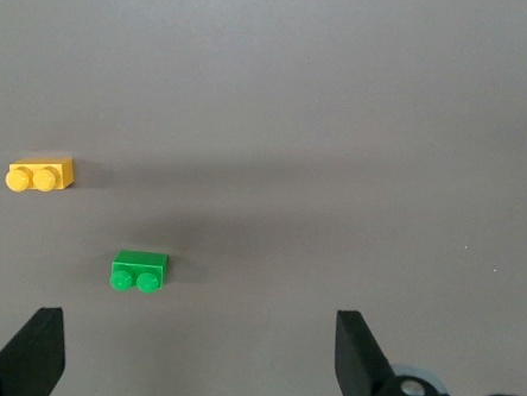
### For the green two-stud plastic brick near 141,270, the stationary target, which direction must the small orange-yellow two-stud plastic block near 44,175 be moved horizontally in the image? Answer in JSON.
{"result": "right"}

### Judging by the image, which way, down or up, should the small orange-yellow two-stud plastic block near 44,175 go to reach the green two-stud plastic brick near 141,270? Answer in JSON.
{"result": "down"}

